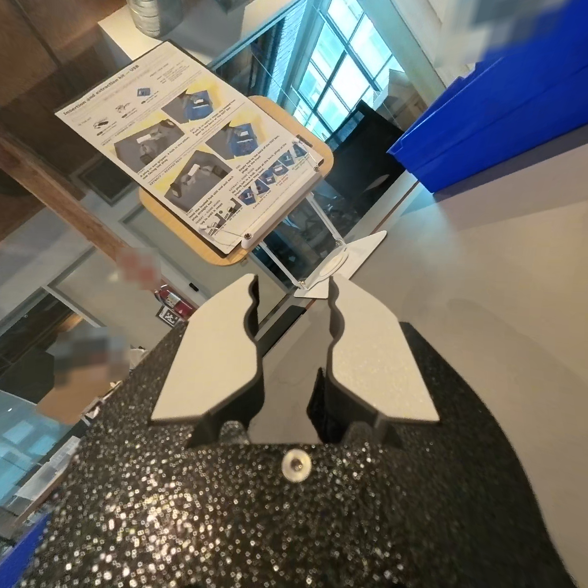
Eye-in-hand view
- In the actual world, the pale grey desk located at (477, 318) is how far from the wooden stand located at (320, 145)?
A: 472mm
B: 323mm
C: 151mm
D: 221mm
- A
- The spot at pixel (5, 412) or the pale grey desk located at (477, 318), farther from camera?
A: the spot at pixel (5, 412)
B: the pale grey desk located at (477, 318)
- A
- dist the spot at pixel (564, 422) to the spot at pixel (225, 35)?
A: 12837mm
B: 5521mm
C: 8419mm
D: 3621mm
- D
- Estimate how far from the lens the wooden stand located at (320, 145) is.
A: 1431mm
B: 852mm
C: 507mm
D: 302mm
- C
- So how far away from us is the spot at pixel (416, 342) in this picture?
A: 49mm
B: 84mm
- B
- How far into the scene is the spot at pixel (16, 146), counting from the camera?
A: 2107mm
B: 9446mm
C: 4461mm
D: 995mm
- A
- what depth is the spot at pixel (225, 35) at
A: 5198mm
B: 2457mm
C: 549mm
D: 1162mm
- B
